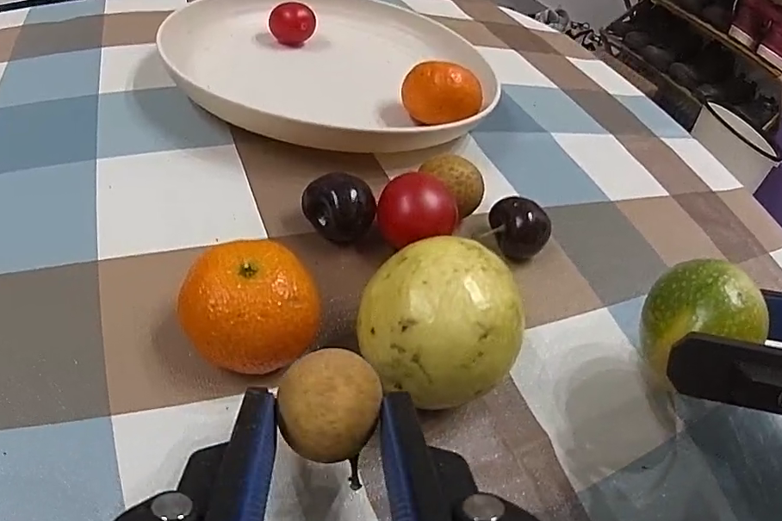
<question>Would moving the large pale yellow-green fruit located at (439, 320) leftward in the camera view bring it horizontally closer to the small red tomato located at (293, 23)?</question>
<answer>yes</answer>
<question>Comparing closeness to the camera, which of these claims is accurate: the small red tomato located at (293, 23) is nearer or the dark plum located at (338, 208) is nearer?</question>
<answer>the dark plum is nearer</answer>
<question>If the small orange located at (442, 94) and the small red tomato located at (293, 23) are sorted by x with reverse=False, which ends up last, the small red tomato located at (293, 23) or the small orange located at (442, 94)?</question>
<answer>the small orange</answer>
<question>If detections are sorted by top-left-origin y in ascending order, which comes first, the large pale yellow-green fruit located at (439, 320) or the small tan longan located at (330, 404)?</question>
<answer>the large pale yellow-green fruit</answer>
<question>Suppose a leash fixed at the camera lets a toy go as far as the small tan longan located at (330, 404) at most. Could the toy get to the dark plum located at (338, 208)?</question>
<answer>no</answer>
